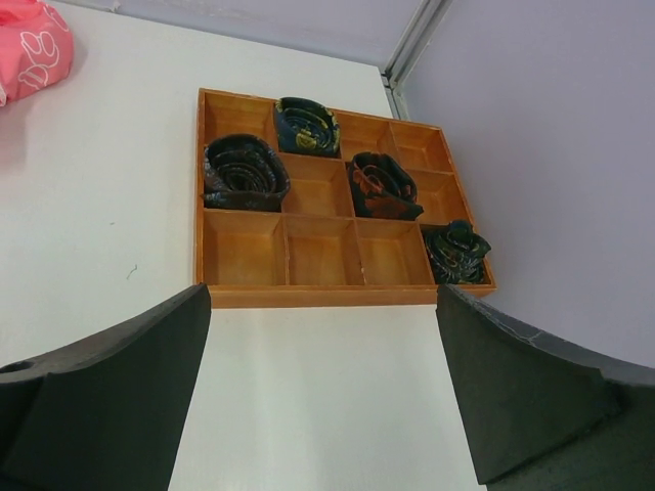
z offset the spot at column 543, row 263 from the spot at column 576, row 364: 36 cm
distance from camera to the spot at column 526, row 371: 8 cm
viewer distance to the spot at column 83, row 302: 36 cm
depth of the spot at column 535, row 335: 9 cm
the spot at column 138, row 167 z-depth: 45 cm
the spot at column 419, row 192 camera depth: 55 cm
